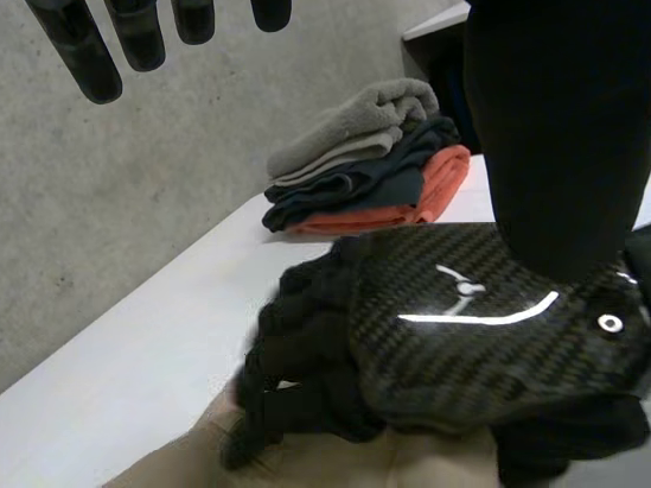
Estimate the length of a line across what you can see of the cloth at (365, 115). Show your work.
Actual size: about 21.4 cm
Edge pixels: (279, 149), (431, 89)
Size in the image = sqrt((431 - 279)^2 + (149 - 89)^2) = 163 px
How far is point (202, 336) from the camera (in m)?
0.507
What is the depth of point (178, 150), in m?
0.824
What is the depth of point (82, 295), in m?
0.663
